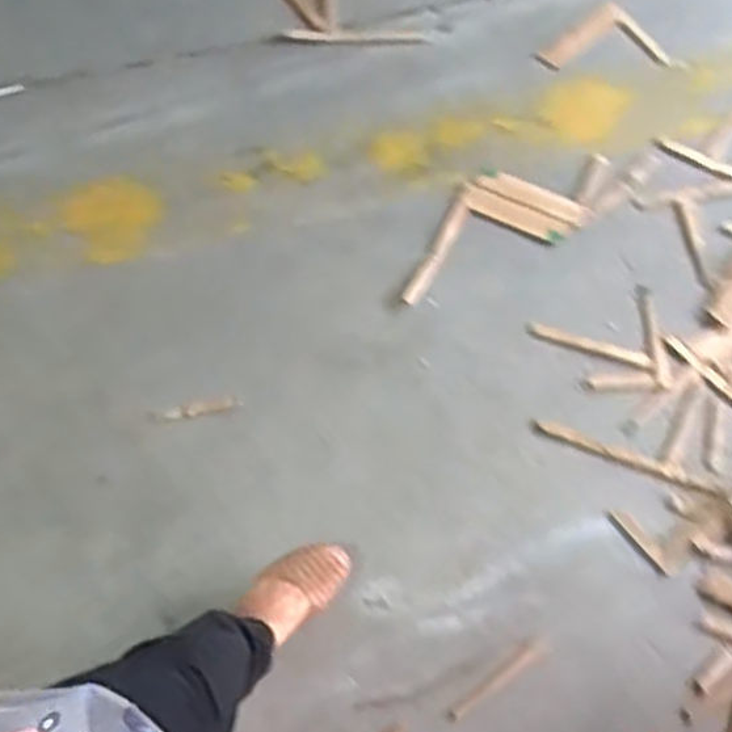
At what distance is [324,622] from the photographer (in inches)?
47.64

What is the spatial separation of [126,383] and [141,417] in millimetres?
54

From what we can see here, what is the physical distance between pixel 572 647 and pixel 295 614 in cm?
35.5

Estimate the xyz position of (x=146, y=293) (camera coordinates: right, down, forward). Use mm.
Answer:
(-310, -102, 1355)

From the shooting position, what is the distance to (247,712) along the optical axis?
1164 millimetres

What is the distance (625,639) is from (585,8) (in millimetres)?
969

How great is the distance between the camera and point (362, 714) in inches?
46.43

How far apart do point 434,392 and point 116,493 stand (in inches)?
17.61

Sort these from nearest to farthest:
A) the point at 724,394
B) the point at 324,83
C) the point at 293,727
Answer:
the point at 293,727, the point at 724,394, the point at 324,83

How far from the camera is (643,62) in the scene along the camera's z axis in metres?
1.481

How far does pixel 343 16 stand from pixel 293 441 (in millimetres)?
699

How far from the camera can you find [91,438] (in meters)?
1.278

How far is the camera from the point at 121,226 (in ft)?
4.535

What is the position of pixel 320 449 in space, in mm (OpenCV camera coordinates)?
(-61, 113, 1276)

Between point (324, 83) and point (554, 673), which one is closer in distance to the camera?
point (554, 673)

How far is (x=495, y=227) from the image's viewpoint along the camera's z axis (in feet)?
4.571

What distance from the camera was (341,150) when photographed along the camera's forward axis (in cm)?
144.0

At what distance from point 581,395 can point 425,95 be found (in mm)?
524

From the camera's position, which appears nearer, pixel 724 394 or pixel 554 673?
pixel 554 673

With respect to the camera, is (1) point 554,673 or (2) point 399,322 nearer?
(1) point 554,673

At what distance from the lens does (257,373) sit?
4.350 ft

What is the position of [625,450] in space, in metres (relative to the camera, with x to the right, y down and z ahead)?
(0.358, 0.117, 1.294)

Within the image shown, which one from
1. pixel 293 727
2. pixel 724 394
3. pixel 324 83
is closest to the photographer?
pixel 293 727
